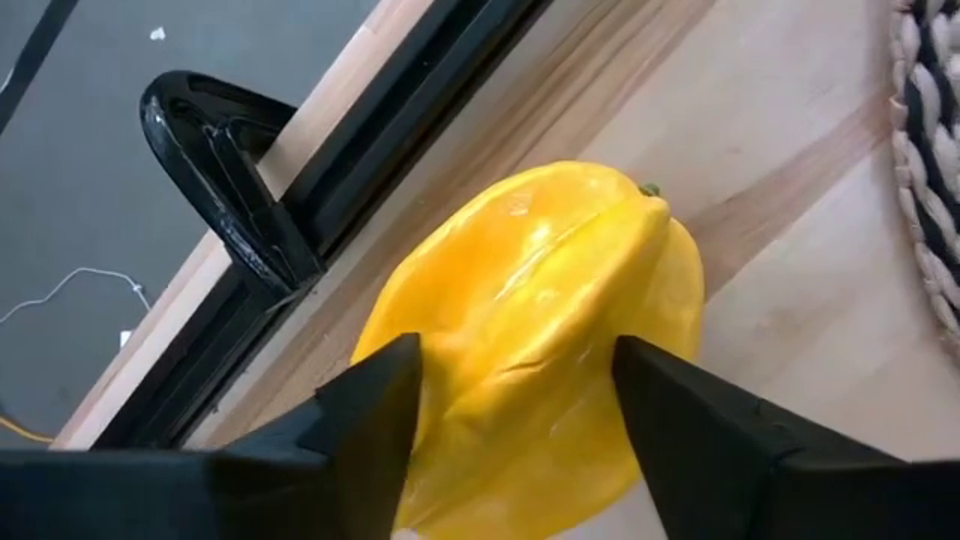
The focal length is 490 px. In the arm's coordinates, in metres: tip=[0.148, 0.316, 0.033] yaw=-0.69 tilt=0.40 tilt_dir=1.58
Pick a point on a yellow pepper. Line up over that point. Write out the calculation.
Yellow pepper: at (542, 300)
Spot straight below the gripper: (527, 358)
Offset right in the image ≈ 0.004 m
Offset up in the image ≈ 0.014 m
Image right, in the arm's axes = (cos(yaw), sin(yaw)) = (cos(-0.69), sin(-0.69)) = (0.771, -0.637)
Image up, in the arm's axes = (-sin(yaw), cos(yaw)) = (0.637, 0.771)
Move = offset right × image right + offset up × image up = 0.004 × (0.771, -0.637) + 0.014 × (0.637, 0.771) = (0.012, 0.008) m
Target = tip + move = (0.148, 0.316) + (0.012, 0.008) = (0.160, 0.324) m
Distance to move = √(0.012² + 0.008²) = 0.014 m
Lined up before moving (within 0.02 m)? 0.014 < 0.02, so yes
